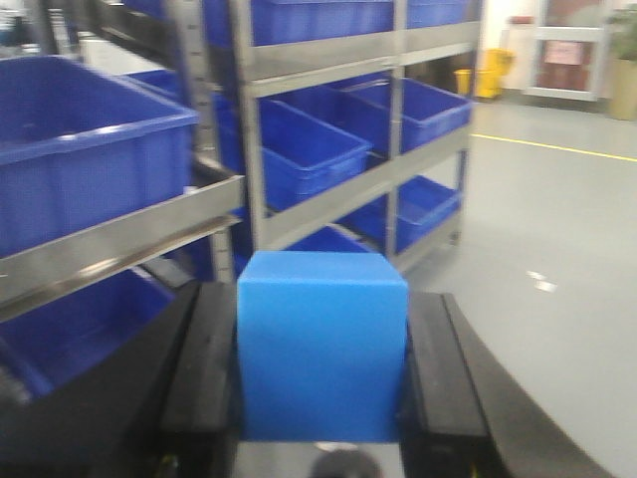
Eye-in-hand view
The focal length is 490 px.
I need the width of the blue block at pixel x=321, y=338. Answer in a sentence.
The real width of the blue block at pixel x=321, y=338 is roughly 32 mm.

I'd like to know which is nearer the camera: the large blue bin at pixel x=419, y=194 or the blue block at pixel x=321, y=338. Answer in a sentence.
Of the large blue bin at pixel x=419, y=194 and the blue block at pixel x=321, y=338, the shallower in depth is the blue block.

